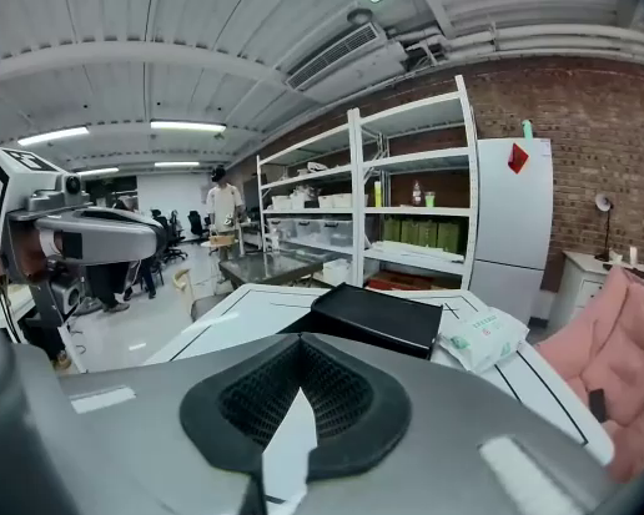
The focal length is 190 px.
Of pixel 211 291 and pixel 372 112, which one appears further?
pixel 211 291

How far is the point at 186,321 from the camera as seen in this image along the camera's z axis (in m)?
1.667

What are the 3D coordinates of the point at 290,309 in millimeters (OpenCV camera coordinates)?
(-88, 150, 524)

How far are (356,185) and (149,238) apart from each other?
1.814 meters

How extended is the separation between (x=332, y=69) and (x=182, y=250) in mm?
5520

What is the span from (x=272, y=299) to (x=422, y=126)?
85.33 inches

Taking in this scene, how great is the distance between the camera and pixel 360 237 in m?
1.845

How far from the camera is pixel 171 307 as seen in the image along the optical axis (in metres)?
1.846

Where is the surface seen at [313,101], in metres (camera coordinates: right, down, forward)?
(-0.077, -2.622, 2.573)

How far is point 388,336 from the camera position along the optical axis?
311 mm

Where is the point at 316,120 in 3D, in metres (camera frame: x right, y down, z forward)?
(-0.046, -2.221, 2.605)

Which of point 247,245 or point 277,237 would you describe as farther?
point 247,245

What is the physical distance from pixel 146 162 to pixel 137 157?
2.058 feet

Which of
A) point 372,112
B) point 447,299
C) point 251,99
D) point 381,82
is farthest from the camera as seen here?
point 251,99

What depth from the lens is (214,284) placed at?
8.262ft

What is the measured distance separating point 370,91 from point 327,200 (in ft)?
4.938

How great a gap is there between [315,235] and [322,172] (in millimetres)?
742

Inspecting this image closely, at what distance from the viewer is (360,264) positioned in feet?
6.307

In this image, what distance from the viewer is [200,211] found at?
5.392 metres

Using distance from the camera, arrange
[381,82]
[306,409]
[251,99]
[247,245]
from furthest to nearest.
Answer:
[247,245] → [251,99] → [381,82] → [306,409]

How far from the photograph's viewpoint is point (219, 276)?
2.843m

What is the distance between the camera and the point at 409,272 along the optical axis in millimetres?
2121

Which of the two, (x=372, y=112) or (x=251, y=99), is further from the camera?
(x=251, y=99)
